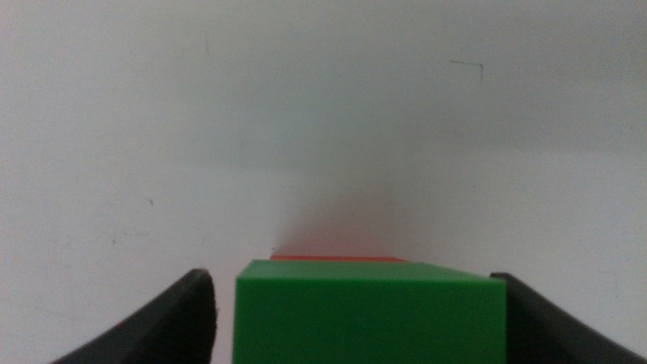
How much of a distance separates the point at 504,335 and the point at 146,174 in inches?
5.34

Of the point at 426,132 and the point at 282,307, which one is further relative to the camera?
the point at 426,132

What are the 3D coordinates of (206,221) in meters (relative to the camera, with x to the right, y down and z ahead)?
(-0.045, 0.016, 0.176)

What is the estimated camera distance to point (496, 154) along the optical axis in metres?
0.196

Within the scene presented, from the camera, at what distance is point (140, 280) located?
0.173 metres

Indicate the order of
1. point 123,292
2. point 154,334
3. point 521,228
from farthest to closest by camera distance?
point 521,228
point 123,292
point 154,334

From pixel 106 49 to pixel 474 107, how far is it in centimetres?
15.0

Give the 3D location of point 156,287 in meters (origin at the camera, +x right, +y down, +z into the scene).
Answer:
(-0.063, 0.040, 0.173)

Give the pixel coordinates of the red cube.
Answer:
(339, 257)

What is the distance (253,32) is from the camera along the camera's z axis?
183mm

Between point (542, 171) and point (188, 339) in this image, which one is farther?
point (542, 171)

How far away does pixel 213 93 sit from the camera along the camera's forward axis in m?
0.180

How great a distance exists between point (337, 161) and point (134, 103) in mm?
81

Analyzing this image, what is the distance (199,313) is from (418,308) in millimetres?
50

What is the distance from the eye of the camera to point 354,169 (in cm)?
18.5

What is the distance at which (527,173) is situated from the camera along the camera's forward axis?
19.7cm

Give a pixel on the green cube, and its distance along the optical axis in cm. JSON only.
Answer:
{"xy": [369, 307], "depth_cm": 9.0}

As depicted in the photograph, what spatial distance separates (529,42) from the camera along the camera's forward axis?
20.1 cm

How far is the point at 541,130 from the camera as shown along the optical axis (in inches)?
7.84
